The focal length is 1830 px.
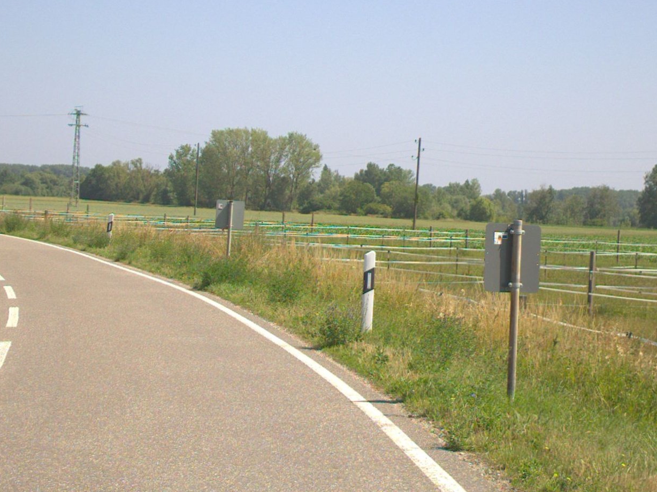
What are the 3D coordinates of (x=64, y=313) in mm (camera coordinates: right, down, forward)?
(-3396, 866, 23545)

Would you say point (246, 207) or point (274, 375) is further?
point (246, 207)

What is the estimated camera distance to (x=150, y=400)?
45.4 ft

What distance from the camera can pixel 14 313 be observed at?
76.8 ft

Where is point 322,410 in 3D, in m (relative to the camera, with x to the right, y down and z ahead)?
(-0.04, 1.17, 13.09)

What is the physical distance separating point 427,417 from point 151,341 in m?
6.68

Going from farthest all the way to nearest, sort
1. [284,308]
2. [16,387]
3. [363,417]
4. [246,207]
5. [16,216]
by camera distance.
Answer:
[16,216]
[246,207]
[284,308]
[16,387]
[363,417]

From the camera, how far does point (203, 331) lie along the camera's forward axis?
2039cm

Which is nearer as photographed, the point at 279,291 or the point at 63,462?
the point at 63,462

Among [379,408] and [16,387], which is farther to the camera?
[16,387]

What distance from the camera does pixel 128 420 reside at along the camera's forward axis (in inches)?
495

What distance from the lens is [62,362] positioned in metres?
16.9

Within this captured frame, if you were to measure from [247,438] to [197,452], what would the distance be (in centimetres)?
76

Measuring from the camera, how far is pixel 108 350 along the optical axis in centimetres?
1816

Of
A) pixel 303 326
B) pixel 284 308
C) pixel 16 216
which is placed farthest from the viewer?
pixel 16 216

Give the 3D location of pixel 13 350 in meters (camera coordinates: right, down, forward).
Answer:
(-3.10, 1.02, 18.01)

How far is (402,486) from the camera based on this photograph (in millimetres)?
9706

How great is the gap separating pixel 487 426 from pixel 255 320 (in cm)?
1136

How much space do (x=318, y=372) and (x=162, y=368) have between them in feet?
4.72

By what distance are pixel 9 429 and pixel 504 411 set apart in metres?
3.36

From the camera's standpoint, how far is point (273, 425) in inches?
484

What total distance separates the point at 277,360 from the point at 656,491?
26.0 ft

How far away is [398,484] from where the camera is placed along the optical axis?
9.82 m
